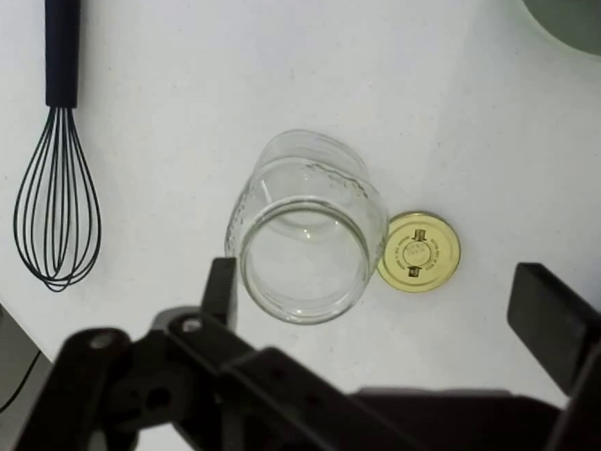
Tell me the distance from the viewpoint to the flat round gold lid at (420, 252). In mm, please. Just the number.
394

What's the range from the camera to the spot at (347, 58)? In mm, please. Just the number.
364

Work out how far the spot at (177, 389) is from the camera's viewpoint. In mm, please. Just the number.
112

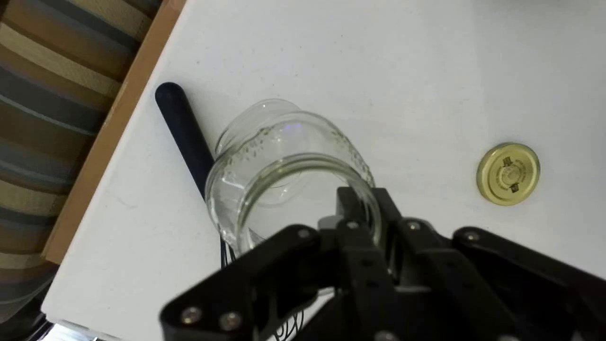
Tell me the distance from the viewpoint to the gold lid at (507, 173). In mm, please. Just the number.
352

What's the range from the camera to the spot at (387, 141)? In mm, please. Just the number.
337

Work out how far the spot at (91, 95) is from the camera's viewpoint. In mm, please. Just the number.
334

